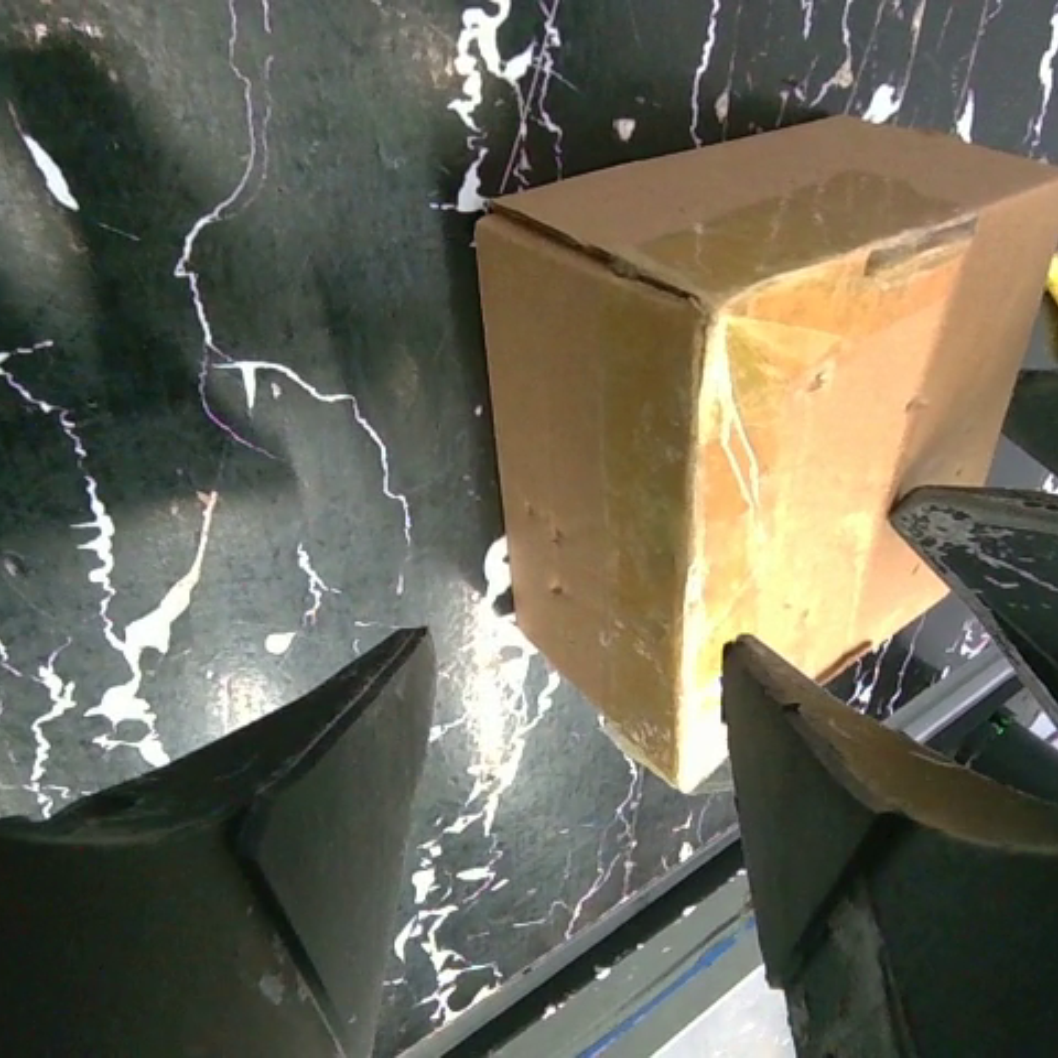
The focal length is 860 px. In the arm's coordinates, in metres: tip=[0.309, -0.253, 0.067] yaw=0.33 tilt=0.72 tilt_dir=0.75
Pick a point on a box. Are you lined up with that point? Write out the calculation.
Box: pixel (761, 336)
Spot straight below the gripper: (415, 512)
Offset right in the picture ≈ 0.029 m
Offset up in the picture ≈ 0.053 m
Picture right, in the arm's axes = (cos(yaw), sin(yaw)) = (cos(0.33), sin(0.33)) = (0.946, 0.324)
Picture up, in the arm's axes = (-sin(yaw), cos(yaw)) = (-0.324, 0.946)
Move = offset right × picture right + offset up × picture up = 0.029 × (0.946, 0.324) + 0.053 × (-0.324, 0.946) = (0.010, 0.060) m
New position = tip + move = (0.309, -0.253) + (0.010, 0.060) = (0.319, -0.193) m
Distance to move = √(0.010² + 0.060²) = 0.061 m
Lined up (within 0.02 m)? 0.061 ≥ 0.02, so no
